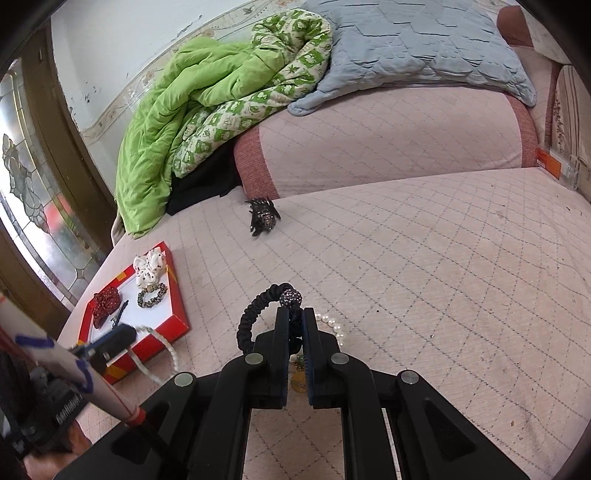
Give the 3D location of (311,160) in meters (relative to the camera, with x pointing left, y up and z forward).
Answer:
(-0.041, 0.197, 0.445)

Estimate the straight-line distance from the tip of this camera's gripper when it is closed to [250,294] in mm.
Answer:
168

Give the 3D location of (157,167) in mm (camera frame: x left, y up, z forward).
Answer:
(386, 253, 536)

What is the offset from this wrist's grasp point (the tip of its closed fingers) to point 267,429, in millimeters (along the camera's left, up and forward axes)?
(23, -117, 27)

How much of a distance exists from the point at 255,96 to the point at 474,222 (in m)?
0.487

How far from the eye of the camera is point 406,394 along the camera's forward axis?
0.180ft

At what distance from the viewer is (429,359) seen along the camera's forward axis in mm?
158

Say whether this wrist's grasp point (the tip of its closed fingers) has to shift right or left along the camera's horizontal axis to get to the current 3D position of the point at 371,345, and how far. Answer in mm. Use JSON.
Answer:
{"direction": "right", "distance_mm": 73}

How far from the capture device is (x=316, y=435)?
0.465ft

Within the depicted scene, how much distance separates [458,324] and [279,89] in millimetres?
512

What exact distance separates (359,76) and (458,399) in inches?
19.96

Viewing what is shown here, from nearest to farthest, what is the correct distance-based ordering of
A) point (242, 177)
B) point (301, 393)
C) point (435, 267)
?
point (301, 393) → point (435, 267) → point (242, 177)

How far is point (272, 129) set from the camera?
0.442m

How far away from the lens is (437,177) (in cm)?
36.4

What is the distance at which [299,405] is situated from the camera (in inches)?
6.59

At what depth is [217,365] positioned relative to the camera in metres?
0.219

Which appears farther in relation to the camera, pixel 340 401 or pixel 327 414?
pixel 327 414

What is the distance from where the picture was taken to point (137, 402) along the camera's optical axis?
19.5 centimetres

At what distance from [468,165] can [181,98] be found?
705 mm

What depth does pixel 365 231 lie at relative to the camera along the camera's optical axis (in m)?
0.307

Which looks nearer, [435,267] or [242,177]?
[435,267]

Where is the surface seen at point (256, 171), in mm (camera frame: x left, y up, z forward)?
(80, 191, 490)

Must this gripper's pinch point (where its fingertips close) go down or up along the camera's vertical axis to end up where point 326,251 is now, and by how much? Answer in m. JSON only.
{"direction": "up", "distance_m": 0.042}

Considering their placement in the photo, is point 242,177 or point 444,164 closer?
point 444,164

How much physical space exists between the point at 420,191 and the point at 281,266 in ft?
0.894

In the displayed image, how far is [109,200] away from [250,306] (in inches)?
48.08

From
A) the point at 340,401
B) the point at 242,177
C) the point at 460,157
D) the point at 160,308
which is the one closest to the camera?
the point at 340,401
